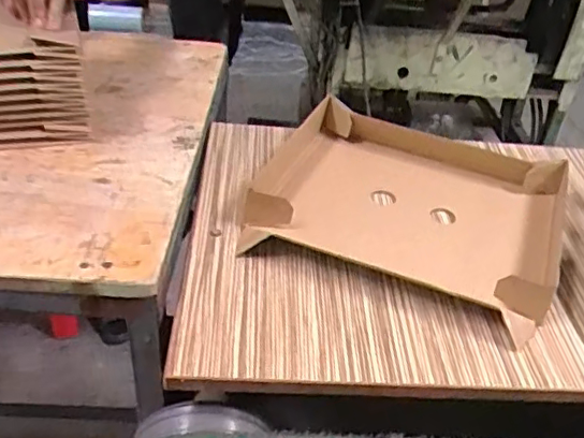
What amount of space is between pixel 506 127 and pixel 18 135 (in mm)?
1770

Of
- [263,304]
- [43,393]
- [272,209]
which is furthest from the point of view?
[43,393]

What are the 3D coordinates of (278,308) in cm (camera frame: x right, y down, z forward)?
(-1.2, 8.2, 56.4)

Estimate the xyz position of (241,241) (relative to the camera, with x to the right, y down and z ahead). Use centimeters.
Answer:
(-5.1, 2.2, 63.0)

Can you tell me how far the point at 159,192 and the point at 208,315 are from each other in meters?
0.16

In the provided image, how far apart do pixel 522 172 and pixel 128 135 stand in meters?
0.48

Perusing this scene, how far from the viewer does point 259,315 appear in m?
0.56

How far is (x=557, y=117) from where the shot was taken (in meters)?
1.83

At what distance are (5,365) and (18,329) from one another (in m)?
0.08

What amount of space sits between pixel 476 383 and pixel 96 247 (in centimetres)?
35.3

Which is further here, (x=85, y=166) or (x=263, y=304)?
(x=85, y=166)

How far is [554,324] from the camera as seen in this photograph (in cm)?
57.5

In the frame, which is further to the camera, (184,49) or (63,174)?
(184,49)

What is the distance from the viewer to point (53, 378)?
4.677 ft

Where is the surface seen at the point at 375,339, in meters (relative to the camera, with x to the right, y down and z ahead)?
(0.074, 0.107, 0.547)

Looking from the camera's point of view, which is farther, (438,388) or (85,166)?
(85,166)

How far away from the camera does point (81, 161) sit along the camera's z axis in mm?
677

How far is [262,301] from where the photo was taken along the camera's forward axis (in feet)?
1.87

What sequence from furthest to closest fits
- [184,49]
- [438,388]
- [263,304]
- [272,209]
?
[184,49] > [272,209] > [263,304] > [438,388]

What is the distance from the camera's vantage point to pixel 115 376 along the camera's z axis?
1426 mm

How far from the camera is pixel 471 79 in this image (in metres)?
1.69

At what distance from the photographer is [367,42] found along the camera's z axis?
157.5cm

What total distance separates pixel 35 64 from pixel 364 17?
112.5 centimetres
